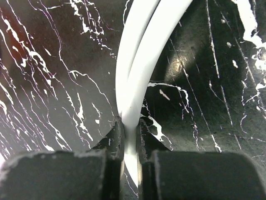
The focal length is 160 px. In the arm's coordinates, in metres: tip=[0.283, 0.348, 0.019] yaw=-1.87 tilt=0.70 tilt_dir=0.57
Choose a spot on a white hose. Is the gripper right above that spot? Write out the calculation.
White hose: pixel (139, 58)
Going straight down, the gripper lands at: (136, 119)
Gap right in the picture ≈ 0.016 m
Gap up in the picture ≈ 0.061 m
Picture right, in the arm's axes = (cos(yaw), sin(yaw)) = (cos(-1.87), sin(-1.87)) = (-0.295, -0.956)
Picture up, in the arm's axes = (-sin(yaw), cos(yaw)) = (0.956, -0.295)
Move = gap right × picture right + gap up × picture up = 0.016 × (-0.295, -0.956) + 0.061 × (0.956, -0.295) = (0.054, -0.033) m
New position = tip + move = (0.283, 0.348) + (0.054, -0.033) = (0.337, 0.315) m
Distance to move = √(0.054² + (-0.033)²) = 0.063 m
Lined up (within 0.02 m)? 0.063 ≥ 0.02, so no
